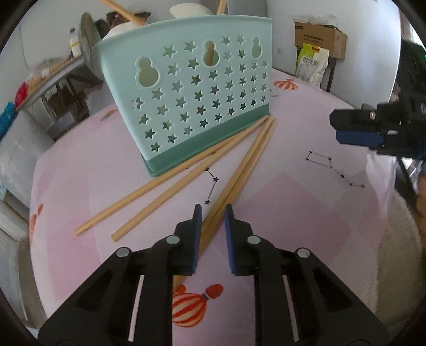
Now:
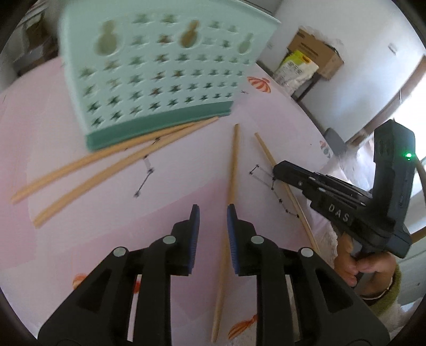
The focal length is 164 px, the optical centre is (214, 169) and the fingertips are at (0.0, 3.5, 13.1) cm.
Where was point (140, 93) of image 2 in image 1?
[187, 115]
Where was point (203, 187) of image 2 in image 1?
[268, 182]
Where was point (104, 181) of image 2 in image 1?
[173, 197]
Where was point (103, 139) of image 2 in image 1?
[164, 163]
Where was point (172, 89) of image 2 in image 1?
[214, 105]
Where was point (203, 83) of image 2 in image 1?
[238, 93]
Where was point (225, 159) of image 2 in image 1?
[280, 154]
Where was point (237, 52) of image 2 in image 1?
[253, 58]
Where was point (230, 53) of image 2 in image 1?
[248, 60]
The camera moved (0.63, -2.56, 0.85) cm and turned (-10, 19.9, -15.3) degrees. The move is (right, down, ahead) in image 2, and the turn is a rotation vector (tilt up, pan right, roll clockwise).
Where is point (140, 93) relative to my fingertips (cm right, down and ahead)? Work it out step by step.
In image 1: (187, 115)
Lens distortion: too large to triangulate
Estimated depth ≈ 11.5 cm
Right of the camera ≈ -6.1 cm
Down from the camera ≈ -6.2 cm
Offset = (right, down, depth) - fingertips = (-6.1, -6.2, 11.5) - (0.0, 3.5, 13.1) = (-6.1, -9.7, -1.6) cm
Would the fingertips close on that exact spot? no
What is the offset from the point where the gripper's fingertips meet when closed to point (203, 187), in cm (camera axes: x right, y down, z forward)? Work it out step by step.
In image 1: (268, 182)
Lens distortion: small
With the camera's turn undone = (268, 182) rotated by (10, -19.9, 15.3) degrees = (208, 159)
Parallax in y = 159 - 187 = -28 px
Pixels from centre = 159 - 169 = -10 px
Depth = (focal length · move down - pixels from centre · move ahead) / parallax = (164 · (-2.56) - (-10) · 0.85) / (-28) = (-419.84 - (-8.5)) / (-28) = -411.34 / (-28) = 14.7 cm
Right of the camera = (x - centre x) · depth / focal length = (203 - 214) · 14.7 / 164 = -1.0 cm
Down from the camera = (y - centre y) · depth / focal length = (187 - 169) · 14.7 / 164 = 1.6 cm
Offset = (right, down, depth) - fingertips = (-1.0, 1.6, 14.7) - (0.0, 3.5, 13.1) = (-1.0, -1.9, 1.6) cm
Would the fingertips close on that exact spot? no
